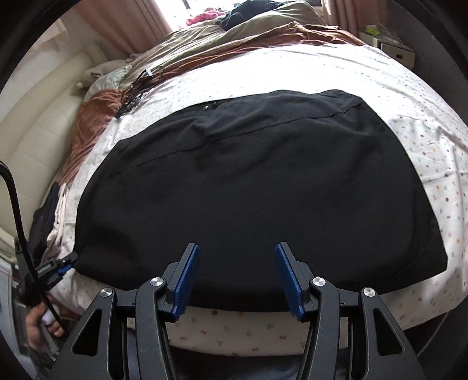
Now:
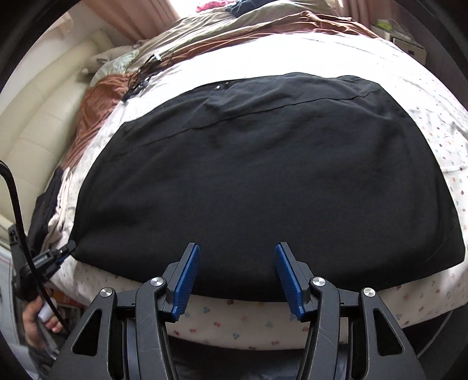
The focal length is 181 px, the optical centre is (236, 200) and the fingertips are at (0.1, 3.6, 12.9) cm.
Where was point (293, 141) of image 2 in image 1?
[270, 163]
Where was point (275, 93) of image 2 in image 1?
[257, 114]
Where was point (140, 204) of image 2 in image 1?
[136, 222]
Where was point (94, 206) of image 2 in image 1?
[92, 223]
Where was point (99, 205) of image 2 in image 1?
[97, 221]
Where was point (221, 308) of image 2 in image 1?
[207, 317]
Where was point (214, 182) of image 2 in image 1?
[199, 203]
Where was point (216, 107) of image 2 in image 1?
[202, 129]
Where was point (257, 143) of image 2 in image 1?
[237, 166]
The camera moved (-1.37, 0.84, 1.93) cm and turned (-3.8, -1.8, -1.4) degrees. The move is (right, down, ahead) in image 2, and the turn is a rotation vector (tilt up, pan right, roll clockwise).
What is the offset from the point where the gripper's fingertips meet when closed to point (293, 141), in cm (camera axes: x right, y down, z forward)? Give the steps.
In image 1: (270, 163)
Lens distortion: too large to triangulate
Depth by eye ≈ 18.9 cm
Right of the camera ≈ 6.4 cm
Down from the camera ≈ -6.7 cm
Offset = (right, down, depth) - fingertips = (6.4, -6.7, 18.9) - (0.1, 3.6, 12.9) = (6.3, -10.3, 6.0) cm
If I closed now, would that point be between the fingertips? no
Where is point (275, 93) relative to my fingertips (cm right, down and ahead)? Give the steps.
In image 1: (257, 114)
Lens distortion: too large to triangulate
Depth by eye ≈ 24.1 cm
Right of the camera ≈ 6.0 cm
Down from the camera ≈ -16.8 cm
Offset = (right, down, depth) - fingertips = (6.0, -16.8, 24.1) - (0.1, 3.6, 12.9) = (5.9, -20.4, 11.2) cm
If I closed now, would that point be between the fingertips? no
